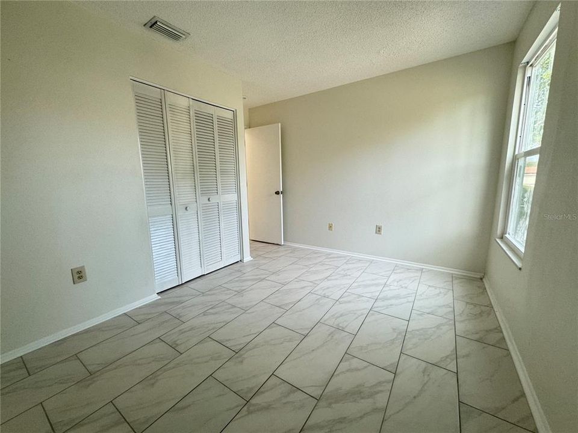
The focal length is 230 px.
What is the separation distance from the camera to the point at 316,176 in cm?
344

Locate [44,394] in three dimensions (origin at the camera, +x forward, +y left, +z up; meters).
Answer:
(1.23, 1.32, -0.97)

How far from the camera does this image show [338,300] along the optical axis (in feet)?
6.94

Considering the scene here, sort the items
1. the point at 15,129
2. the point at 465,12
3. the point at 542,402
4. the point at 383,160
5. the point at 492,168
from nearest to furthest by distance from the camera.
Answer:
1. the point at 542,402
2. the point at 15,129
3. the point at 465,12
4. the point at 492,168
5. the point at 383,160

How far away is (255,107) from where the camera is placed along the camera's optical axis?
390cm

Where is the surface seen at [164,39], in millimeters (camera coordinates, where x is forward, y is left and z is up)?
(1993, 1099, 1560)

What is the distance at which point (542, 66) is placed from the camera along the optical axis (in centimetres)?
169

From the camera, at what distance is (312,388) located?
4.04 feet

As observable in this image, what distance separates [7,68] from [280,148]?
9.14 ft

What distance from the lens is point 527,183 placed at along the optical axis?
5.83 feet

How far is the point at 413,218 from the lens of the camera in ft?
9.19

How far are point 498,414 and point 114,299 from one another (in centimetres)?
263

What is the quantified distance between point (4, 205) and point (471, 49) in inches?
156

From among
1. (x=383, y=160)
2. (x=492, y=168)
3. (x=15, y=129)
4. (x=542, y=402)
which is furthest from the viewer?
(x=383, y=160)

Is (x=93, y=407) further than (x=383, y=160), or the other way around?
(x=383, y=160)

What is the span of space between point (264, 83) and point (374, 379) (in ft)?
10.6

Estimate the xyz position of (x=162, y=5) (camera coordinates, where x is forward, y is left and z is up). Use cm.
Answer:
(160, 89, 149)

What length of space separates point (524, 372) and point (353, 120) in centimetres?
282

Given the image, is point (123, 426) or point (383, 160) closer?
point (123, 426)

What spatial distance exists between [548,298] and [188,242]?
273 cm

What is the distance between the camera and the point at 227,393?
1.22 m

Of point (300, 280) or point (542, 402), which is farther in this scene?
point (300, 280)

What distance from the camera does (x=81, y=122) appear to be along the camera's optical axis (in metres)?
1.67
